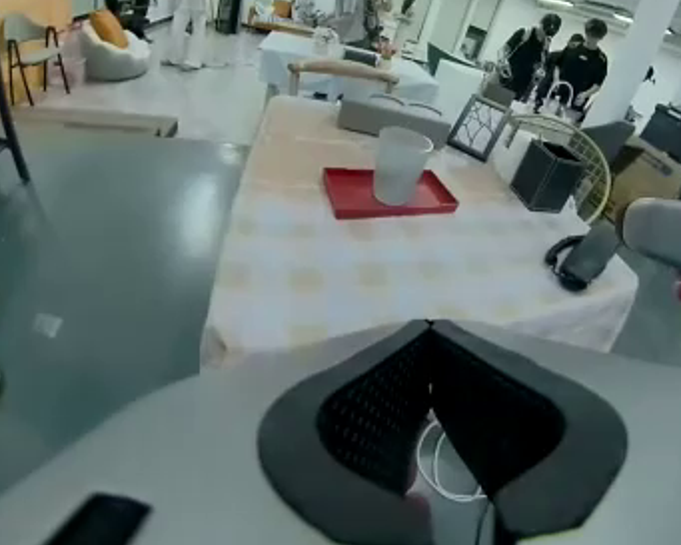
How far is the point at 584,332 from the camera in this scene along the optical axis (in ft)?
1.328

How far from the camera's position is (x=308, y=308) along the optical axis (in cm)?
30.0

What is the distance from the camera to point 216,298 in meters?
0.292

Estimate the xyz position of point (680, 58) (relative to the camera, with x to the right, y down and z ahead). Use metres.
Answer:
(5.026, -2.884, 1.853)

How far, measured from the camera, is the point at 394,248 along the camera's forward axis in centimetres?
37.0

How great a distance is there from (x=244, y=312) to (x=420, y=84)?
84.01 inches

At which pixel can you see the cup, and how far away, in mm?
(402, 160), 375 mm

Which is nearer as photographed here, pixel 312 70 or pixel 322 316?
pixel 322 316

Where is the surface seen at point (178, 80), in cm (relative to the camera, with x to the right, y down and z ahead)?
(-182.7, -183.6, 271.4)

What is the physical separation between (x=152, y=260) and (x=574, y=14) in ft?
22.162

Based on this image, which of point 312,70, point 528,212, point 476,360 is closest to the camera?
point 476,360

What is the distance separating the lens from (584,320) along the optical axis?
367 mm

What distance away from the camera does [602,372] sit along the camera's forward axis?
2.51 inches

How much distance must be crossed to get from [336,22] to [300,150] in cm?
252.5

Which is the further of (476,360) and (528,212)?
(528,212)

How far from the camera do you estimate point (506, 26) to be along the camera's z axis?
142.93 inches

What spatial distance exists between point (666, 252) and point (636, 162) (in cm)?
244.0

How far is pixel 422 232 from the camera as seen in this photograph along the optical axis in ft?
1.300
